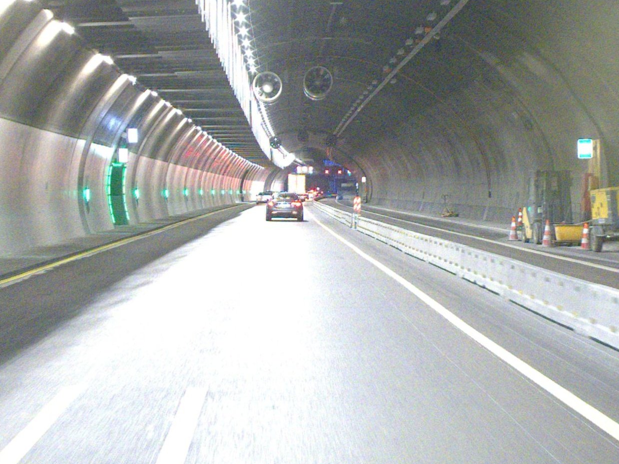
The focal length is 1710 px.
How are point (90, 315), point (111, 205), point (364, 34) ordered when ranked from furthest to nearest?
point (364, 34) > point (111, 205) > point (90, 315)

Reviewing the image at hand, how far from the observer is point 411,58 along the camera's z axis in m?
78.2

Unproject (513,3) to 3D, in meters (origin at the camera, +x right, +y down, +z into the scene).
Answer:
(6.07, -6.79, 51.08)

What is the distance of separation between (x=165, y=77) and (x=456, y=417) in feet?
152

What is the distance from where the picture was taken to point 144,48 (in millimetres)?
44688

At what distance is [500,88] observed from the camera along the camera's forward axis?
232 feet

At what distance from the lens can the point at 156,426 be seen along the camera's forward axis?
10965 millimetres

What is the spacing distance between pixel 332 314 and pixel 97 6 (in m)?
15.2

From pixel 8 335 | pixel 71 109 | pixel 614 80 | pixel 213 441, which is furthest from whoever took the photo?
pixel 614 80

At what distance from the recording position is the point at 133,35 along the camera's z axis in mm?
40447

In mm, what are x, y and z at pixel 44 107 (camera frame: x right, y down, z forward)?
(-6279, -2925, 40365)

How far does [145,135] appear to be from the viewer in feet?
210

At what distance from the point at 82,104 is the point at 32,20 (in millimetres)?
13550

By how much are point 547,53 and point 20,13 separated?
27476 millimetres

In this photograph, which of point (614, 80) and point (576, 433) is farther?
point (614, 80)

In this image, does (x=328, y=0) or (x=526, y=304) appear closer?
(x=526, y=304)

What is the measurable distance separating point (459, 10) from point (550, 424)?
4703cm

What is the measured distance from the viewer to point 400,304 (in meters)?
22.5

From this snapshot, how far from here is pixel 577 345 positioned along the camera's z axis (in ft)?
55.6

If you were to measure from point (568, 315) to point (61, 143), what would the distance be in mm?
27823

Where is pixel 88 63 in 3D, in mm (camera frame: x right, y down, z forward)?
(-5516, -4177, 42627)

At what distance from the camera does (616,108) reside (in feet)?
173

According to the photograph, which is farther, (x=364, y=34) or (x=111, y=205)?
(x=364, y=34)
